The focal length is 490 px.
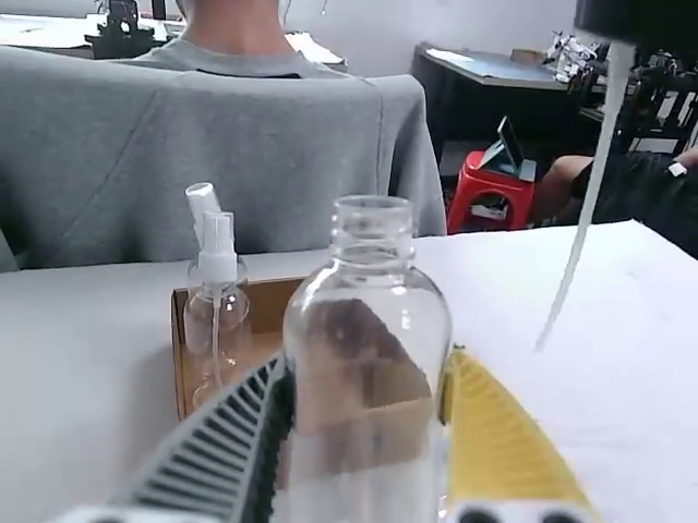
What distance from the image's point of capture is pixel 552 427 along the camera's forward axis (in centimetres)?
37.3

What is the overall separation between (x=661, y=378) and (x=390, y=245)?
17.18 inches

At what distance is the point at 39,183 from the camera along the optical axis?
45.1cm

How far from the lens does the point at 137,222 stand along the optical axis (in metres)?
0.484

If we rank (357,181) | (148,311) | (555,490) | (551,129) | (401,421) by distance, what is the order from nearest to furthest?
(555,490)
(401,421)
(148,311)
(357,181)
(551,129)

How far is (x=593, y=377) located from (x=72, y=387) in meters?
0.418

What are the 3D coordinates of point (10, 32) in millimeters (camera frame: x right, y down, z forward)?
(-937, -636, 1346)

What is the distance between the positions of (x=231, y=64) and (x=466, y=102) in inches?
66.91

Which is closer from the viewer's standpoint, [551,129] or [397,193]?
[397,193]

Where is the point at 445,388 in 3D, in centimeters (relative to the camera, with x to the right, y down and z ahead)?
(2.3, 3.0, 11.8)

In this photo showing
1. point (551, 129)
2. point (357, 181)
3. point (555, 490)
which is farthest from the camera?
point (551, 129)

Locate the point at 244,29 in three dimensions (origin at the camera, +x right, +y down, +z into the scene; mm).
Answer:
(-119, -263, 558)

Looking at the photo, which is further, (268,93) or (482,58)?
(482,58)

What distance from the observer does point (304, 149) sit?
0.500 metres

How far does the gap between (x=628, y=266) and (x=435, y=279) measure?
0.264m

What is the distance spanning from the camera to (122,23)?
0.974 m

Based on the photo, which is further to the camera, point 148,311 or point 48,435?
point 148,311

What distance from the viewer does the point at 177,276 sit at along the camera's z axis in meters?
0.488

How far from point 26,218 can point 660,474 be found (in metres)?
0.574

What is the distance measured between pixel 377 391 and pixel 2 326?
41.4 cm

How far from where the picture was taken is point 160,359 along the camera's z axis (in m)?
0.391

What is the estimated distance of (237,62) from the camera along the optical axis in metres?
0.557

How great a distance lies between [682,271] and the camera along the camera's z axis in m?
0.611
